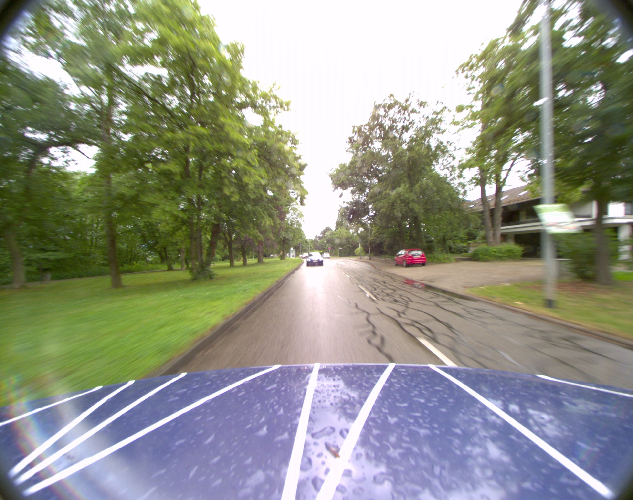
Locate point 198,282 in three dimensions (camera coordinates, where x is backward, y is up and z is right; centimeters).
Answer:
(-1341, -181, -718)

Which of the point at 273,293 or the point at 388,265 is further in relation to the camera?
the point at 388,265

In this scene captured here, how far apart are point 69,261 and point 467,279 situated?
3543cm

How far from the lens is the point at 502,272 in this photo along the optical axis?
1243cm

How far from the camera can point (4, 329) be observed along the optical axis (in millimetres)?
5533

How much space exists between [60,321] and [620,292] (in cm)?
1566

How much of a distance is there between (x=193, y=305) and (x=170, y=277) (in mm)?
14258

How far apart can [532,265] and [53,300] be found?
1031 inches

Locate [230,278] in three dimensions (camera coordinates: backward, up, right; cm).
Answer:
(-1472, -170, -576)

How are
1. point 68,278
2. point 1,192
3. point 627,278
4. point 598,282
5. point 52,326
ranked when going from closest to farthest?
point 52,326 → point 598,282 → point 627,278 → point 1,192 → point 68,278

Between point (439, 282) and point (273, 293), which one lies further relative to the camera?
point (439, 282)

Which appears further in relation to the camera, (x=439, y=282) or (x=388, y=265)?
(x=388, y=265)

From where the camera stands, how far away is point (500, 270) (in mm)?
13013

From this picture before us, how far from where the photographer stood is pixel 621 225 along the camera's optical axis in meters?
14.3

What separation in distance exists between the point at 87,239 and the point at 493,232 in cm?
4465

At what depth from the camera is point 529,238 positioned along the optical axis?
1997cm

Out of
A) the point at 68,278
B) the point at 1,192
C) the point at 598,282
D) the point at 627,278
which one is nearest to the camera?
the point at 598,282

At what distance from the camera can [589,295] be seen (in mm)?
6722

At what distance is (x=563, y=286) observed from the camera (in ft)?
26.8

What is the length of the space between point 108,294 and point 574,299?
19152mm

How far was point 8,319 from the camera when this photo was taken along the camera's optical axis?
658 centimetres

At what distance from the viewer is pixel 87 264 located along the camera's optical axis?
23292 mm

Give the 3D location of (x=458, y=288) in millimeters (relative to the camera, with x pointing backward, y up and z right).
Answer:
(-9325, -1522, 5891)
